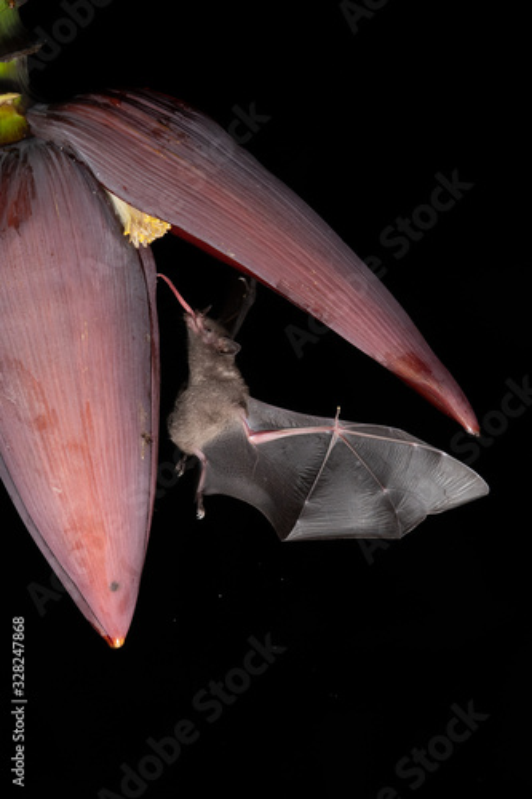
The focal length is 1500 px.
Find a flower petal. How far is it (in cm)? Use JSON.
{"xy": [245, 222], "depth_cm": 46.4}
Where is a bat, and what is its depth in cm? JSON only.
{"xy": [304, 454], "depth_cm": 59.9}
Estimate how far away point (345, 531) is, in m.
0.600
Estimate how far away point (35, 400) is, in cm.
46.0
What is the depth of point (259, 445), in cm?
59.6
